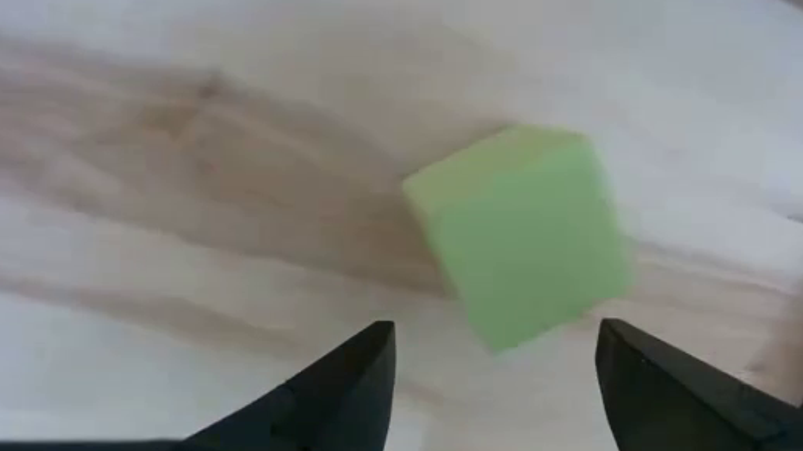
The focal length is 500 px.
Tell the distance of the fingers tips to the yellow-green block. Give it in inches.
Approximately 1.7 in.
